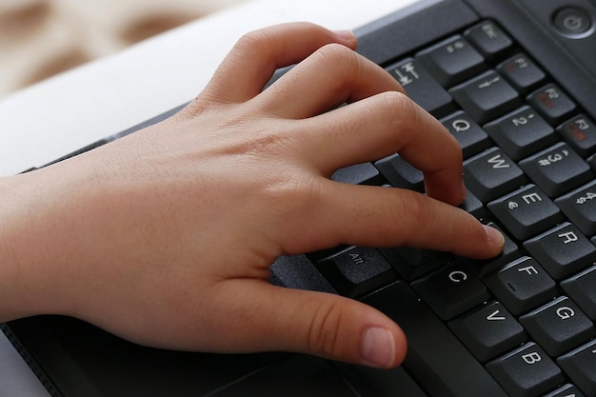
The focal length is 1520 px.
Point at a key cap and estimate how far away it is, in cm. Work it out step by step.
Pixel: (488, 331)
Endpoints: (449, 327), (526, 334)
Size in the image = sqrt((526 - 449)^2 + (334 - 327)^2) = 77 px
Real size ≈ 2.5 cm
Distance = focal length * real size / size in the image = 1520 * 2.5 / 77 = 49.4 cm
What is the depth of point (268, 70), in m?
0.55
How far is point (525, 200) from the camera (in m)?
0.52
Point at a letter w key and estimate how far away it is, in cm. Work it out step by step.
Pixel: (492, 174)
Endpoints: (464, 174), (525, 176)
Size in the image = sqrt((525 - 464)^2 + (176 - 174)^2) = 61 px
Real size ≈ 2.1 cm
Distance = focal length * real size / size in the image = 1520 * 2.1 / 61 = 52.3 cm
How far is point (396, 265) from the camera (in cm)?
51.0
